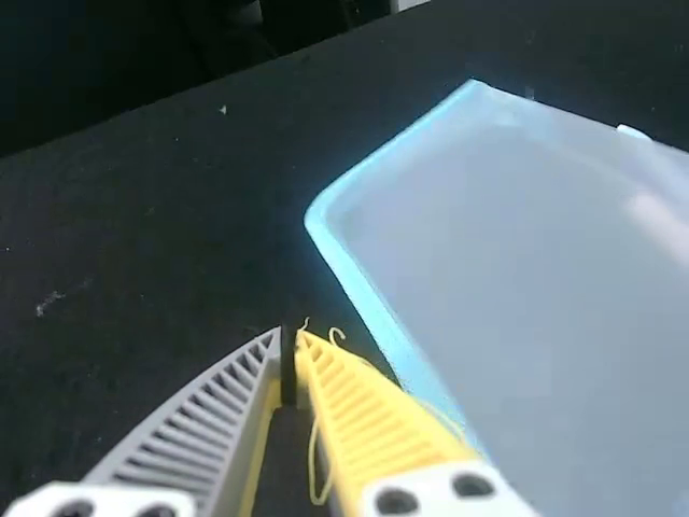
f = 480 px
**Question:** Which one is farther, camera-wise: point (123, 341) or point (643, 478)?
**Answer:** That would be point (123, 341).

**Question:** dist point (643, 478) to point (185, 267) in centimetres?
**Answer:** approx 26.7 centimeters

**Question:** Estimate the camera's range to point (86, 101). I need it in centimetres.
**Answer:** Looks like 65.1 centimeters.

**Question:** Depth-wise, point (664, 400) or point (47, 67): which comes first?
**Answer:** Pretty sure it's point (664, 400).

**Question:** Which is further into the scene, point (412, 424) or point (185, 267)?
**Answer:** I think point (185, 267).

